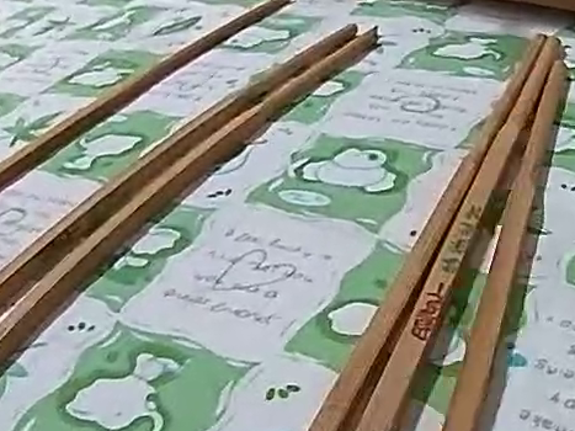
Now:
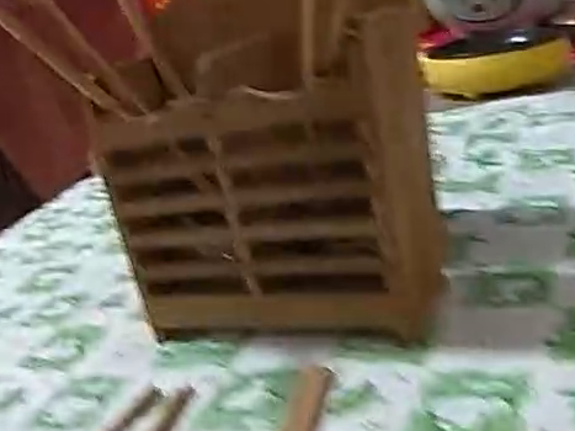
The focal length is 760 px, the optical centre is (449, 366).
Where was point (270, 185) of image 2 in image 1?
out of view
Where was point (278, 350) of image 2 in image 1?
[497, 19]
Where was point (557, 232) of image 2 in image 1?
out of view
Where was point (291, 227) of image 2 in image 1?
out of view
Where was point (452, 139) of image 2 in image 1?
out of view
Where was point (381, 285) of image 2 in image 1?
out of view
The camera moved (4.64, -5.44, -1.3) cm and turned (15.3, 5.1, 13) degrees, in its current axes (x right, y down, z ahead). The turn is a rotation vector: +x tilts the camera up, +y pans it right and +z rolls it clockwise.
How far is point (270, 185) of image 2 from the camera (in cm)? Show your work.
Match in image 1: out of view, so can't triangulate
Depth ≈ 30.7 cm
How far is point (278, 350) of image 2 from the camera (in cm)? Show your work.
Match in image 1: (497, 19)
Lens distortion: too large to triangulate
Depth ≈ 33.9 cm
